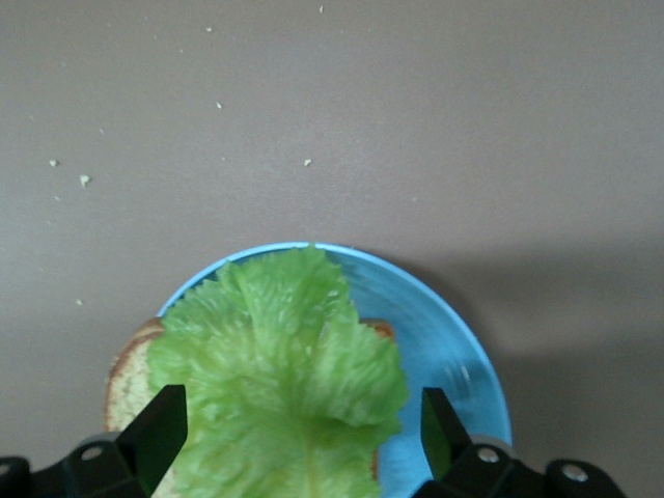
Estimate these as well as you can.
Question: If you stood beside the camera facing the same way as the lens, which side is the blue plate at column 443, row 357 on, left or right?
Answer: right

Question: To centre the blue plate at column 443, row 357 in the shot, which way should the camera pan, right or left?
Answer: right

